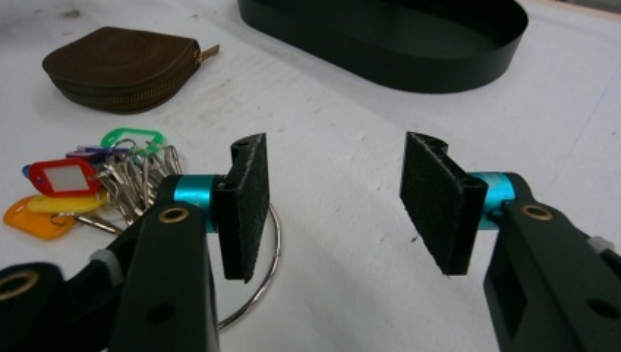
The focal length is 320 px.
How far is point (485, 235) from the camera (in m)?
0.161
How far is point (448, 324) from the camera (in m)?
0.135
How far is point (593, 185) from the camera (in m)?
0.177
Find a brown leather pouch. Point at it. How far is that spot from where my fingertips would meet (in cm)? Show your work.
Where the fingertips would meet: pixel (335, 194), depth ~ 11.2 cm
Brown leather pouch: pixel (122, 69), depth ~ 23.7 cm
Ahead = object depth - fingertip depth = 23.7 - 11.2 = 12.5 cm
Right of the fingertips ~ -15.0 cm
Down from the fingertips ~ -8.6 cm
Total distance = sqrt(ahead**2 + right**2 + down**2) = sqrt(12.5**2 + (-15.0)**2 + (-8.6)**2) = 21.3 cm
